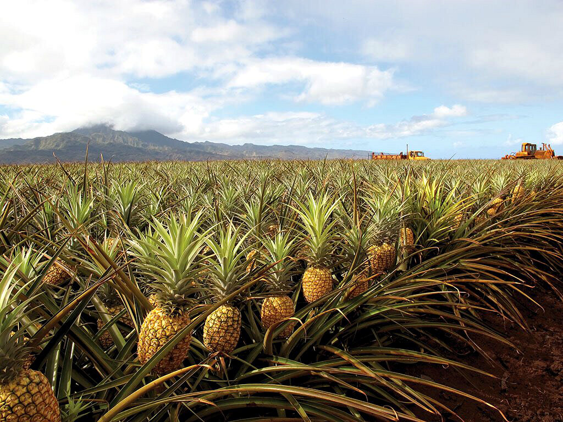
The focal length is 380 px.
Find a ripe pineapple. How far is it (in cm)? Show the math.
Position in the image: (169, 286)
Endpoints: (160, 373), (182, 215)
Apparent size = √((182 − 160)² + (373 − 215)²) = 160 px
True size ≈ 38.0 cm
Depth = focal length × true size / apparent size = 380 × 38.0 / 160 = 90.2 cm
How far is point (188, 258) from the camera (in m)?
0.923
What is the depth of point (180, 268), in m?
0.919
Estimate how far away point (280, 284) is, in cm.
117.3
